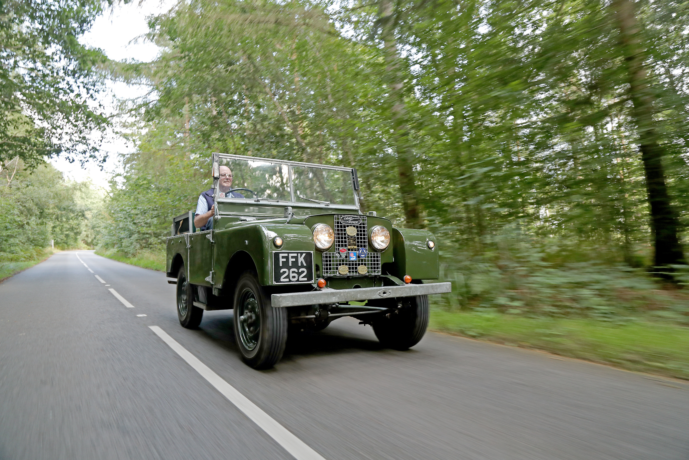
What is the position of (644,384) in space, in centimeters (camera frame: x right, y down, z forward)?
(249, 128, 366)

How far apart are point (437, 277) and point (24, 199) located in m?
40.8

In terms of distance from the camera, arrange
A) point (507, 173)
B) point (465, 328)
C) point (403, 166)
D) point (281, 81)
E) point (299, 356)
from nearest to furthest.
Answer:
point (299, 356)
point (465, 328)
point (507, 173)
point (403, 166)
point (281, 81)

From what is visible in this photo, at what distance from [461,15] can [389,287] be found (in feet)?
18.2

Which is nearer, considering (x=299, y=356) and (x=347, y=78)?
(x=299, y=356)

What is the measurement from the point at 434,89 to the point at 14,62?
14591 millimetres

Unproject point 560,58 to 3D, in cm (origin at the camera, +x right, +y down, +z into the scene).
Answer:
(339, -269, 694)

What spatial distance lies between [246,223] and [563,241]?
5.61 meters

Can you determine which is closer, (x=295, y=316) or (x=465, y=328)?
(x=295, y=316)

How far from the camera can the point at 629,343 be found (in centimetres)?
458

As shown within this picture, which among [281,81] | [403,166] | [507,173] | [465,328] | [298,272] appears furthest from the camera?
[281,81]

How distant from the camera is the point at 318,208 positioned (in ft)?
19.2

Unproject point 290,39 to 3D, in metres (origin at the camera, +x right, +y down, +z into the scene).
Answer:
(-1.52, -5.32, 12.37)

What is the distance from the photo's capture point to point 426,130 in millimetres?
8266

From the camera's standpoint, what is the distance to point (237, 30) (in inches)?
478

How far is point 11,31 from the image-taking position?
1453cm

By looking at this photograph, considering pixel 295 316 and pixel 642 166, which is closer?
pixel 295 316

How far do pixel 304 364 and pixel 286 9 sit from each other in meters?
10.2

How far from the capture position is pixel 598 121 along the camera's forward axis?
22.5 ft

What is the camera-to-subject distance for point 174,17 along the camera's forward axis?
1268 centimetres

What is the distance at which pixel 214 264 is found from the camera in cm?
504

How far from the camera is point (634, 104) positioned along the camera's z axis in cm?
659

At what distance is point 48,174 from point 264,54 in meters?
33.7
